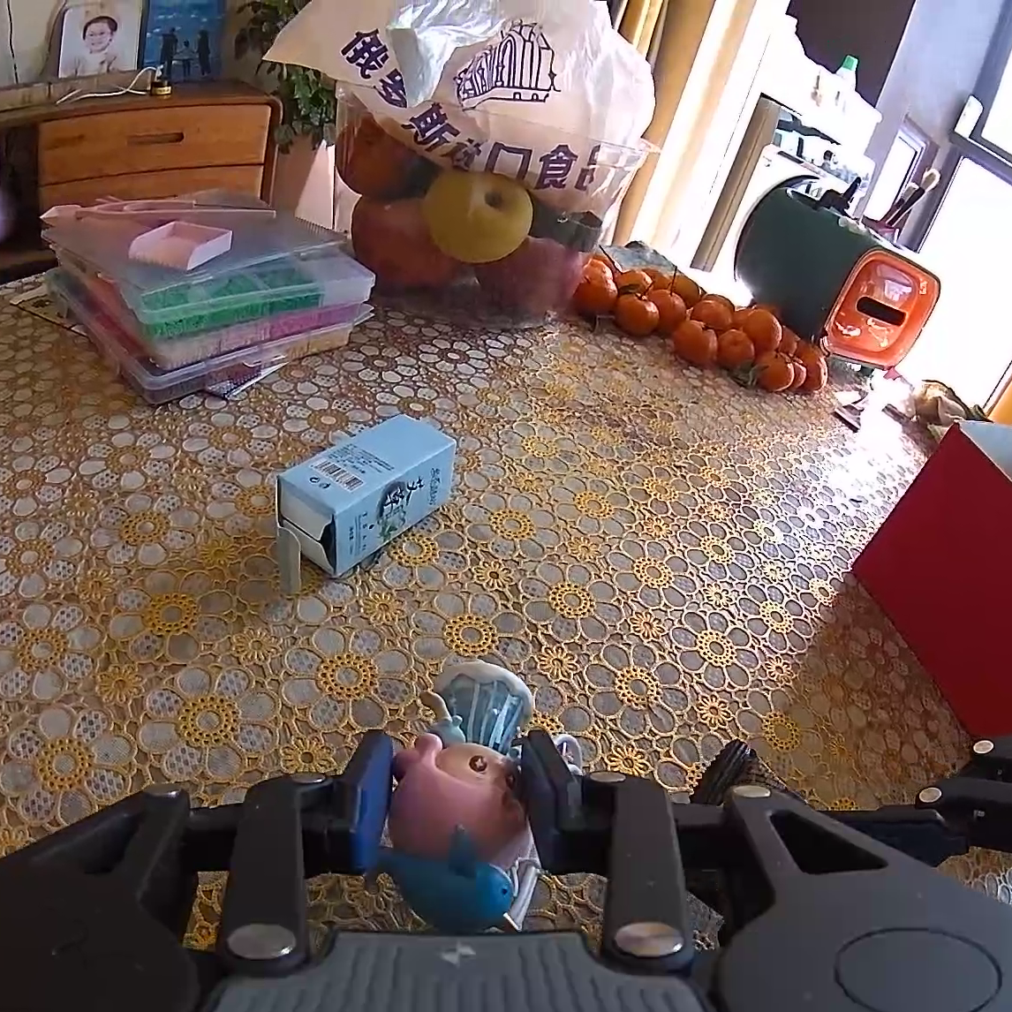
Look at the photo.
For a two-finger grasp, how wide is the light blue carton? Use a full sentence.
The real width of the light blue carton is roughly 43mm.
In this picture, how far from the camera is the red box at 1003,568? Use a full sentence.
Along the camera's viewing axis, the red box at 1003,568 is 241mm out.
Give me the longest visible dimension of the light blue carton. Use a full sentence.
The object referred to as the light blue carton is roughly 80mm long.
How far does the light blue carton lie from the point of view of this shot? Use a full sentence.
The camera sees the light blue carton at a depth of 236mm.
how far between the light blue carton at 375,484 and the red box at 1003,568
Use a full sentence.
From the light blue carton at 375,484 to the red box at 1003,568 it is 298mm.
